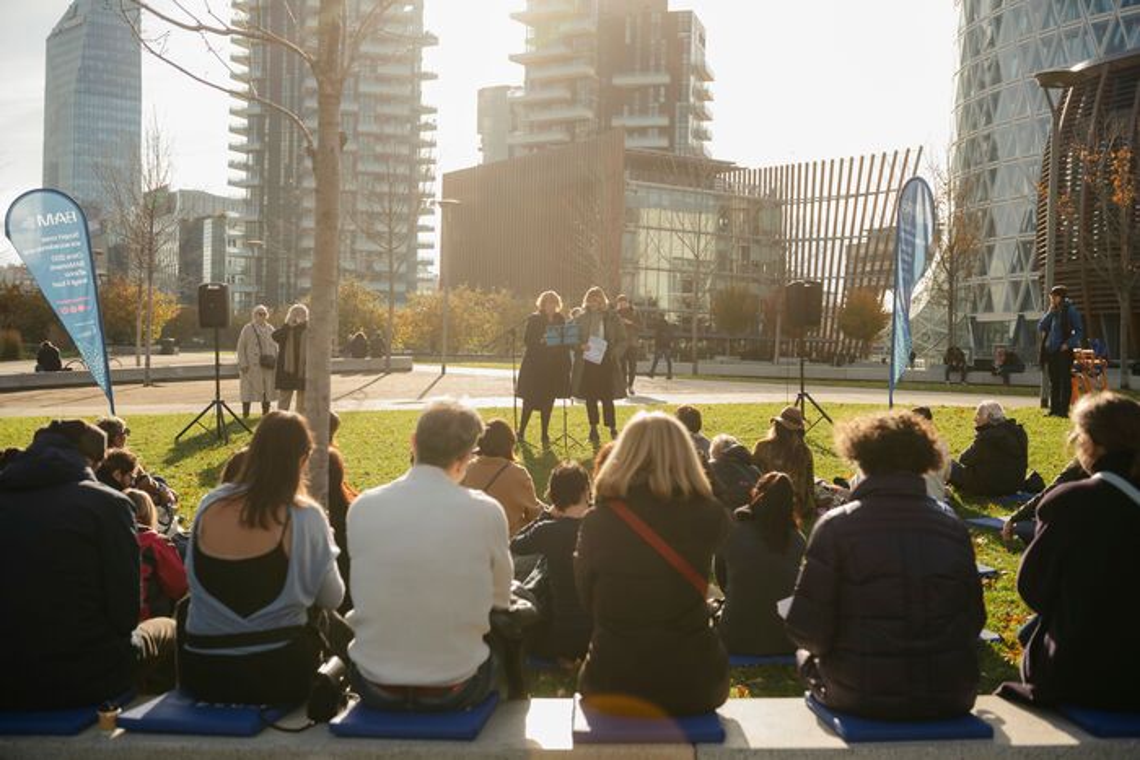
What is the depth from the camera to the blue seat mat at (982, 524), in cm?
914.8
